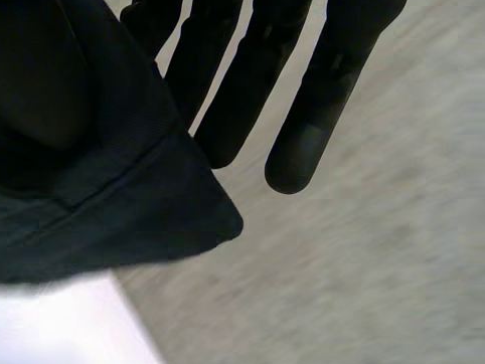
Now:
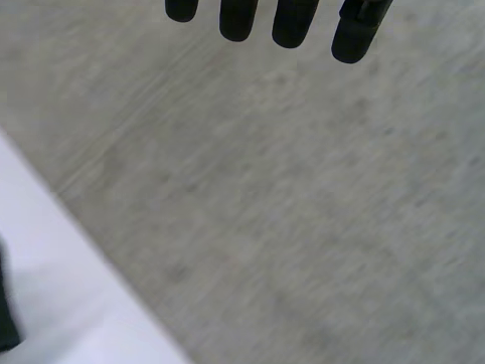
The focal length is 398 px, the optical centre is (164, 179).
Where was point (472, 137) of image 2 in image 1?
out of view
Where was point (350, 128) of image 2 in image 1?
[391, 252]
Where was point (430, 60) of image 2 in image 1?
[473, 194]
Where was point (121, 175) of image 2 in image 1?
[176, 273]
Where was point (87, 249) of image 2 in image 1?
[139, 338]
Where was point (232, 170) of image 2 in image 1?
[276, 280]
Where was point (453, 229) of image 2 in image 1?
out of view
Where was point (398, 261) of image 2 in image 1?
out of view
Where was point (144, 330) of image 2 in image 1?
out of view
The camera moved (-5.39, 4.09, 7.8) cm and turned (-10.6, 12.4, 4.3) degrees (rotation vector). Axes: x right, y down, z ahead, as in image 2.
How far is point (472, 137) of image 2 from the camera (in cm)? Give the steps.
Match in image 1: out of view, so can't triangulate
Estimated depth ~ 46.9 cm
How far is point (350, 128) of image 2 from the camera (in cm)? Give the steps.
Match in image 1: (391, 252)
Lens distortion: small
Corrected for the turn = (391, 252) rotated by (10.6, -12.4, -4.3) degrees = (288, 162)
Shift in x = 288 - 350 = -62 px
Pixels from centre = 288 - 164 = 124 px
Depth = (focal length * move right - pixels from centre * move ahead) / shift = (398 * (-5.39) - 124 * 7.8) / (-62) = (-2145.22 - 967.2) / (-62) = -3112.42 / (-62) = 50.2 cm
